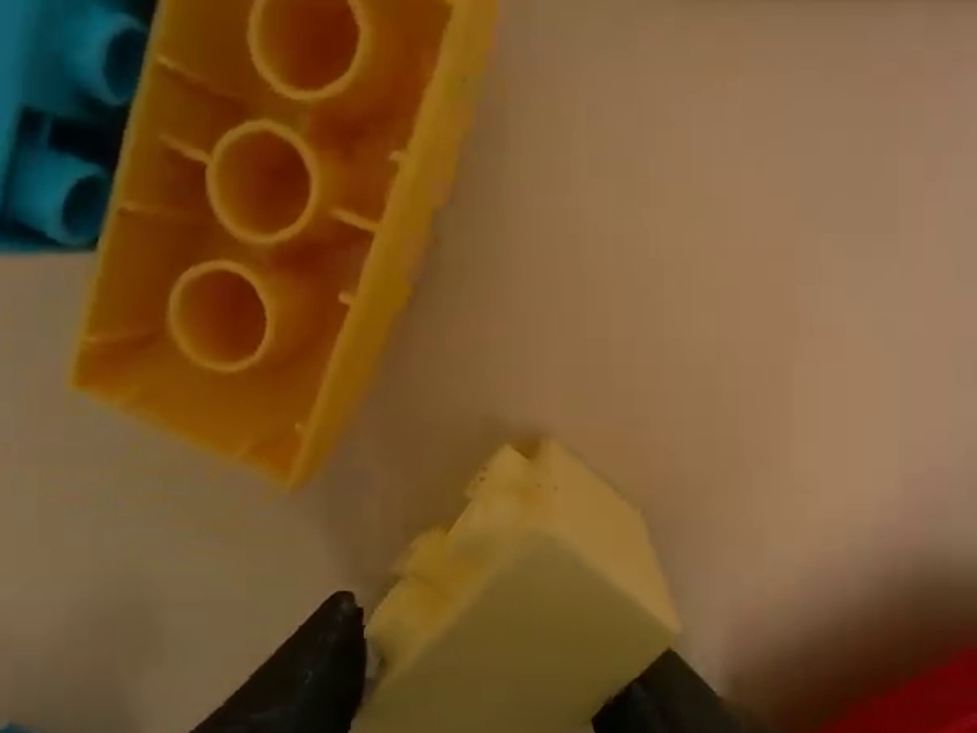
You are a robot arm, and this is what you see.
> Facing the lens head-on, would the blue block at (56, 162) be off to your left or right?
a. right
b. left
a
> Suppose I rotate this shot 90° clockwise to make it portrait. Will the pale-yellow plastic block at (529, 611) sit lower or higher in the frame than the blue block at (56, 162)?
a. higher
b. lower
b
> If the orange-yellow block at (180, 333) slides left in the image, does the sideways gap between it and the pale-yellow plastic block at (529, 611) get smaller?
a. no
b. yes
a
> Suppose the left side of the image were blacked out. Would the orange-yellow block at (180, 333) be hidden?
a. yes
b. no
a
